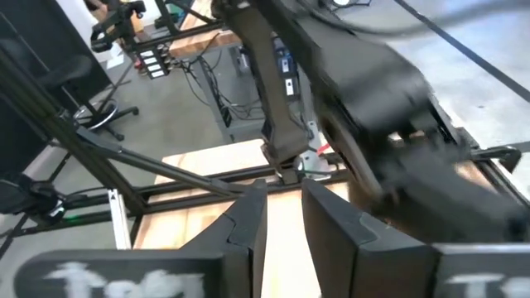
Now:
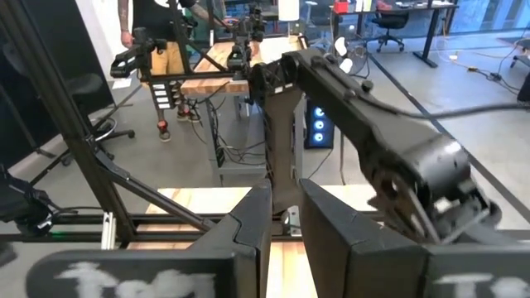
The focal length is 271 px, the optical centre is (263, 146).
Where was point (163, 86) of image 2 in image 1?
[151, 52]
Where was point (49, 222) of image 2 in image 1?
[61, 208]
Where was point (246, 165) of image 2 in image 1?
[254, 120]
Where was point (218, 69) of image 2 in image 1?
[205, 23]
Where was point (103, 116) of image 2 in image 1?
[104, 98]
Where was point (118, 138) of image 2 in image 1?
[123, 118]
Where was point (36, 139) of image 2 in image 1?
[45, 132]
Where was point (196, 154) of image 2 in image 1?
[203, 119]
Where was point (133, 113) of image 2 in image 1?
[133, 90]
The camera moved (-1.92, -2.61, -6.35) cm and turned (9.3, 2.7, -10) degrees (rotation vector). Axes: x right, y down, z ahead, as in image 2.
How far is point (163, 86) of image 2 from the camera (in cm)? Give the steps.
Same point in image 1: (151, 52)
Lens distortion: small
Without the rotation = (151, 52) rotated by (-9.3, -2.7, 10) degrees = (155, 79)
Parallax in x = 155 − 163 = -8 px, too small to triangulate
Estimated depth ≈ 162.9 cm
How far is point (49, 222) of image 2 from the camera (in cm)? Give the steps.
Same point in image 1: (61, 208)
Lens distortion: small
Without the rotation = (61, 208) rotated by (-9.3, -2.7, 10) degrees = (19, 219)
Parallax in x = 19 − 49 = -30 px
Pixels from centre = 19 − 263 = -244 px
Depth = (focal length × move right − pixels from centre × move ahead) / parallax = (271 × (-1.92) − (-244) × (-6.35)) / (-30) = (-520.32 − 1549.4) / (-30) = -2069.72 / (-30) = 69.0 cm
